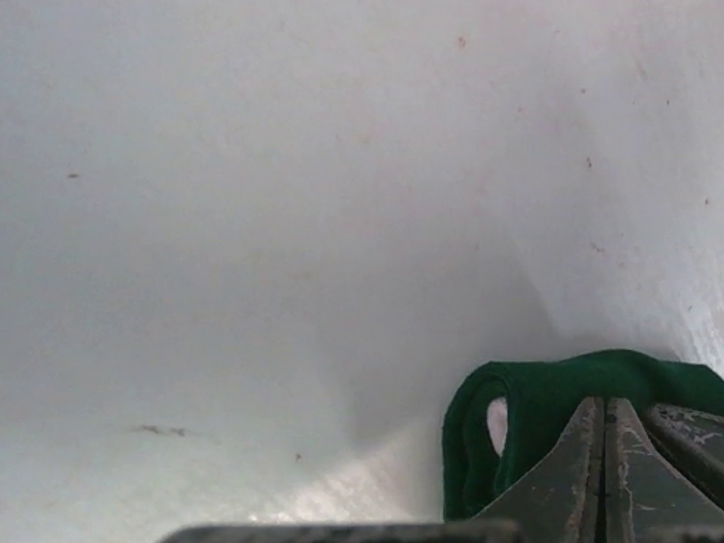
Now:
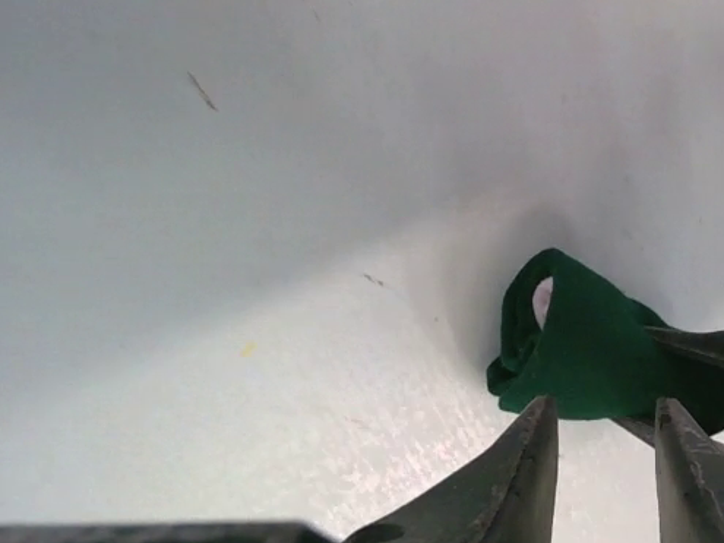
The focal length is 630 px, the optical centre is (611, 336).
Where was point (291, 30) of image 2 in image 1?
out of view
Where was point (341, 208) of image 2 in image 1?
[60, 331]
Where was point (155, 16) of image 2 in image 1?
out of view
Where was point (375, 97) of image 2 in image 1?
[66, 106]
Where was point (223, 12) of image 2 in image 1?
out of view
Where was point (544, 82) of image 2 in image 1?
[423, 18]
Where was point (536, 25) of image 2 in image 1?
out of view
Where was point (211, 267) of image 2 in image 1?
out of view
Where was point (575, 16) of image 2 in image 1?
out of view
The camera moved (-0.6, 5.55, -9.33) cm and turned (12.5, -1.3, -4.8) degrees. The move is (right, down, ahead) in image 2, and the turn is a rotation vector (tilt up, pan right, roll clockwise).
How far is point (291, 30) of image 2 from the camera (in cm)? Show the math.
Same point in image 1: out of view, so can't triangulate
Estimated depth ≈ 18.5 cm
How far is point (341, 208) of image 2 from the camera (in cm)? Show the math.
Same point in image 1: (60, 331)
Lens distortion: too large to triangulate
Estimated depth ≈ 20.0 cm
